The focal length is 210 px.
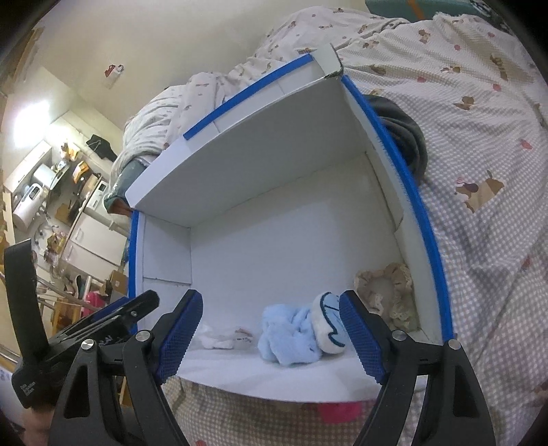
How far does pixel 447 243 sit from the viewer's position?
0.172 metres

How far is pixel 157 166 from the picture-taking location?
346 millimetres

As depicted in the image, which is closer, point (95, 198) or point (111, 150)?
point (95, 198)

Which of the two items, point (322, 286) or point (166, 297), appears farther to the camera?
point (166, 297)

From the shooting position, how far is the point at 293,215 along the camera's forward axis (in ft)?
0.873

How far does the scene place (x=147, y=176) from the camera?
1.049 feet

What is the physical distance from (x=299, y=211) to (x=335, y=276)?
3.63 inches

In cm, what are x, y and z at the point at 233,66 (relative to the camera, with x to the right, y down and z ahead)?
(-28.4, -124.2, 114.0)

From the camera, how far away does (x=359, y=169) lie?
229mm

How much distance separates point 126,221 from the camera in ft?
2.413

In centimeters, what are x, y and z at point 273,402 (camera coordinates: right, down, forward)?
(0.2, 18.9, 18.8)

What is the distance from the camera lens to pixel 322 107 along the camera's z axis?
0.168 metres

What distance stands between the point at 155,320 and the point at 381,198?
33.8 centimetres

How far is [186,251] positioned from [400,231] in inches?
13.00

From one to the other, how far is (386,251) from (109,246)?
2.903 meters

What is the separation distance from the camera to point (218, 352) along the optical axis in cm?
24.8

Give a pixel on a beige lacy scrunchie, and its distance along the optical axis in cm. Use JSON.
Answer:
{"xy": [390, 292], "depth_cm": 17.6}
